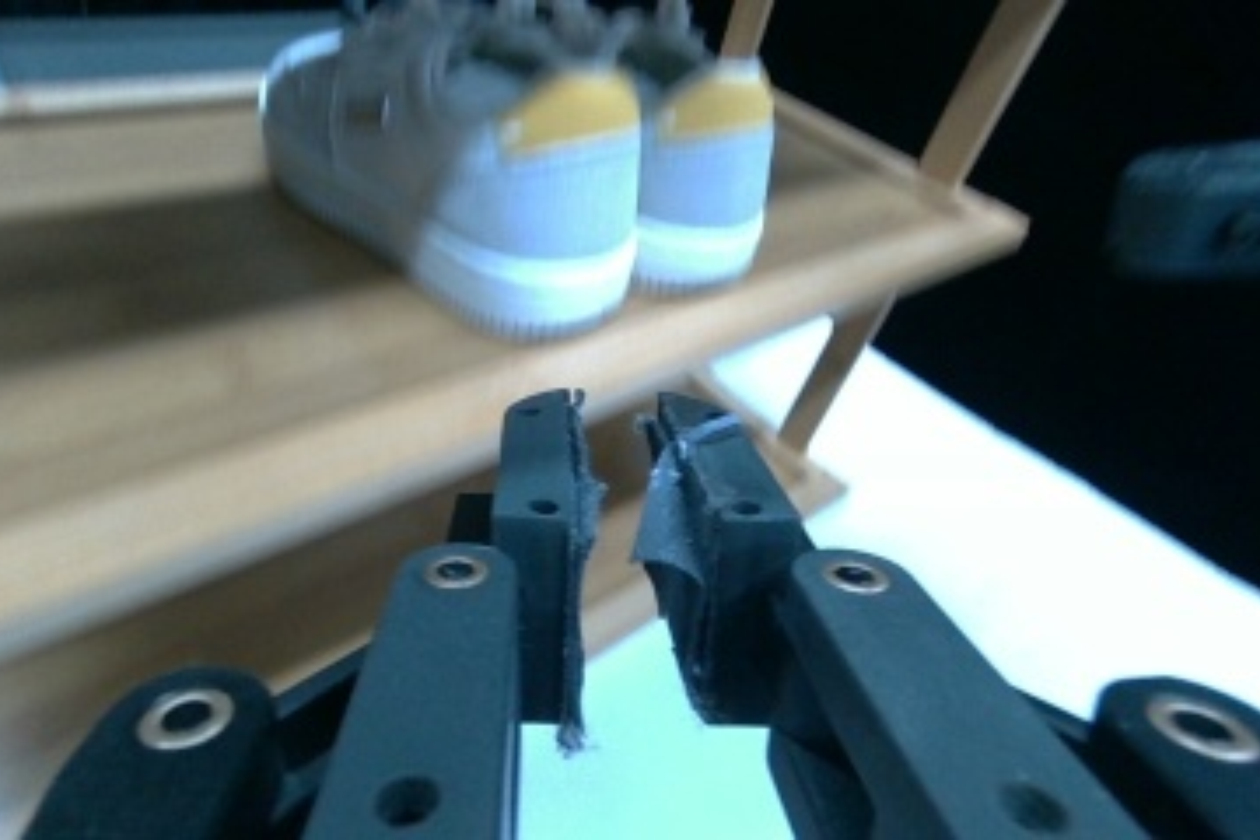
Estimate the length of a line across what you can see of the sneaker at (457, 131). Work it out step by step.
Real span ≈ 10.5 cm
Edges: (338, 49), (631, 252)
Span in pixels = √((631 − 338)² + (252 − 49)²) = 356 px
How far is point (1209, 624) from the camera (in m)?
0.44
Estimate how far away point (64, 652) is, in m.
0.31
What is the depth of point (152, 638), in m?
0.32
